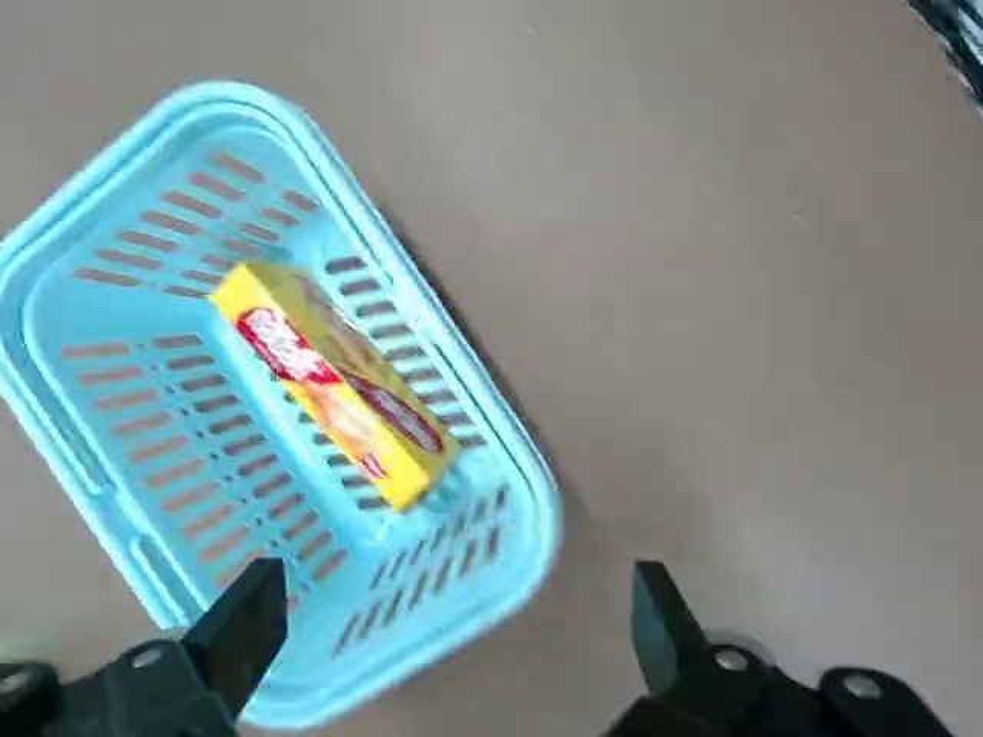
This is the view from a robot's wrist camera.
Going by the hand-eye camera, the hand must shift toward the yellow wafer box located at (335, 375) up.
Right now, the light blue basket located at (182, 453) is 323 mm from the gripper tips.
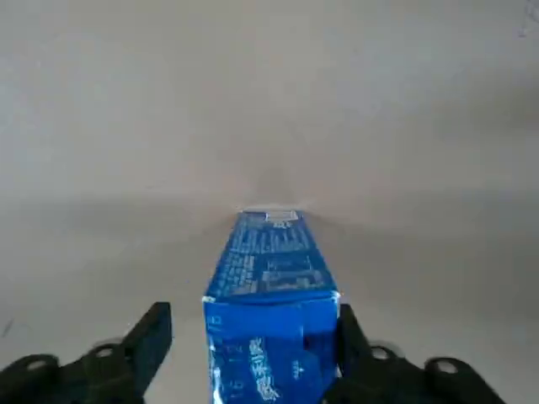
Going by the hand-eye camera, the hand must shift toward the blue box located at (270, 300) up.
